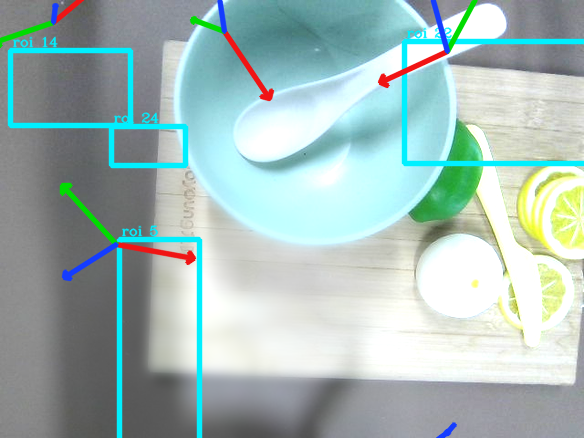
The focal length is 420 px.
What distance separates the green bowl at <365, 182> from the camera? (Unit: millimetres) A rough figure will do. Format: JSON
{"answer_mm": 242}
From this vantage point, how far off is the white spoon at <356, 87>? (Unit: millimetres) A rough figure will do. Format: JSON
{"answer_mm": 219}
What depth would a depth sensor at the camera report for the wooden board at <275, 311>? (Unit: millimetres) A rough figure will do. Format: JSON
{"answer_mm": 309}
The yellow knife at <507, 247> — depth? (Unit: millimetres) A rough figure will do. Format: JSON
{"answer_mm": 314}
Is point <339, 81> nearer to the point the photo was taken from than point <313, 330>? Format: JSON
{"answer": true}
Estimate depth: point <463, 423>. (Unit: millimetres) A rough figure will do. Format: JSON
{"answer_mm": 336}
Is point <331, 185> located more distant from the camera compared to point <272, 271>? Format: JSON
{"answer": false}
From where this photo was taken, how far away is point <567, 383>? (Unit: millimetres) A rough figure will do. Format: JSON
{"answer_mm": 331}
